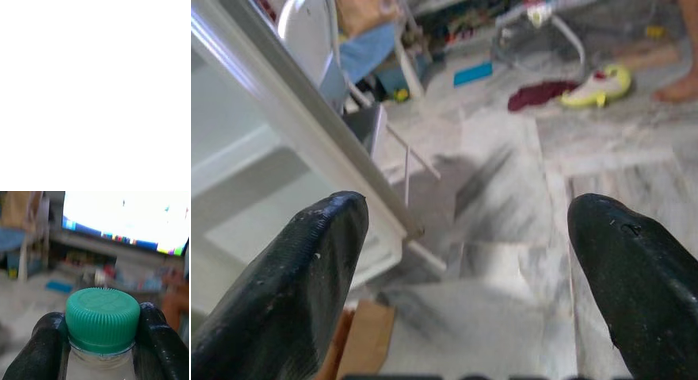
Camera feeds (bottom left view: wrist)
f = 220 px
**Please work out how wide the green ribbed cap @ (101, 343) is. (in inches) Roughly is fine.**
About 1 inch

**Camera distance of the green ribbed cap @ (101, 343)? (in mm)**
About 80 millimetres

